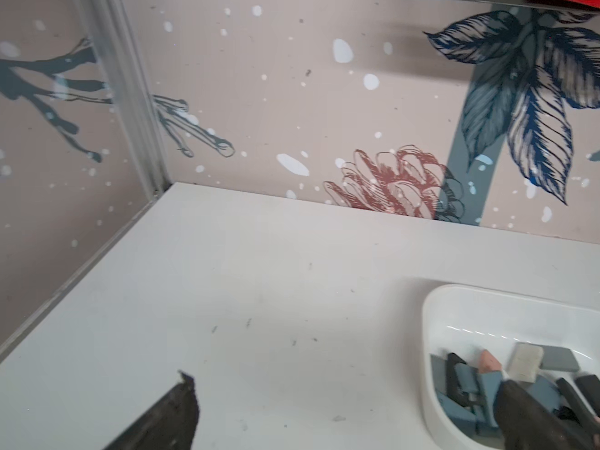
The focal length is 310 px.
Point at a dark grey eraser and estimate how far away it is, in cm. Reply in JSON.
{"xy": [560, 360], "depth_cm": 36.1}
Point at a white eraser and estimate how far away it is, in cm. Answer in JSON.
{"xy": [526, 358], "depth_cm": 35.4}
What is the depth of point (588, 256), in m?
0.517
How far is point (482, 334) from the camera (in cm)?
37.9
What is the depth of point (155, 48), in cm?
46.6
